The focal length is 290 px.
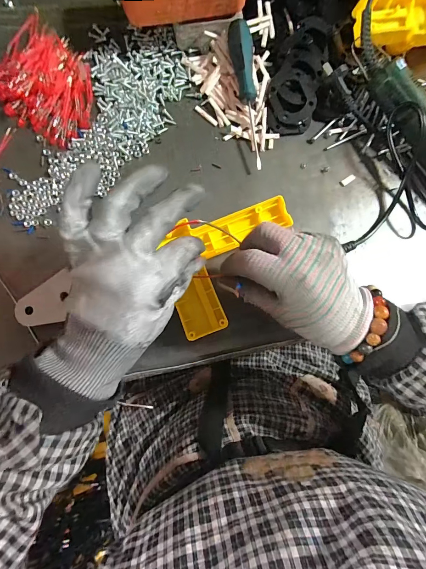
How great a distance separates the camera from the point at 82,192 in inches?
7.46

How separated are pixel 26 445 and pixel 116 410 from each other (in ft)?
0.907

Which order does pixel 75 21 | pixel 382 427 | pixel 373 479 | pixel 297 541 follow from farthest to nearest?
pixel 382 427
pixel 75 21
pixel 373 479
pixel 297 541

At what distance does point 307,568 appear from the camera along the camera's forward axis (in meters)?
0.152

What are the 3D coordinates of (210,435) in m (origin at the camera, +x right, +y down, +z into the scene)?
(-0.002, 0.169, 0.322)

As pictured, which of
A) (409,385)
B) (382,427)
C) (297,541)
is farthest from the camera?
(382,427)

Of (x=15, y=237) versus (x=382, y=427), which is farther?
(x=382, y=427)

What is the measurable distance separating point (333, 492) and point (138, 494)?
246 millimetres

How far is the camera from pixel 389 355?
0.742 feet

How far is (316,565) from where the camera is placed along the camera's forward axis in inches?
6.05

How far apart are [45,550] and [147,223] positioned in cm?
94.4

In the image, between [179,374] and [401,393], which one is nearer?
[401,393]

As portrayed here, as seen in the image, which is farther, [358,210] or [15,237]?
[358,210]

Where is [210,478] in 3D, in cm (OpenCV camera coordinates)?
(-0.2, 14.9, 22.2)

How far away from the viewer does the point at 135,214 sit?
0.656ft

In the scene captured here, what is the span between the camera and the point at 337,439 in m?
0.350

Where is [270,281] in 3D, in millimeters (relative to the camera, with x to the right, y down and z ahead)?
(41, -2, 207)

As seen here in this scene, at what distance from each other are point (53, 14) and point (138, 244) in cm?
33.1

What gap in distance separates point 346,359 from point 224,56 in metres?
0.344

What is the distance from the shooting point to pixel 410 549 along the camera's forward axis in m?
0.149

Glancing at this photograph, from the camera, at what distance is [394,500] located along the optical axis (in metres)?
0.185

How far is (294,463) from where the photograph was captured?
0.229 meters

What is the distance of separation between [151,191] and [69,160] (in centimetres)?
16.8
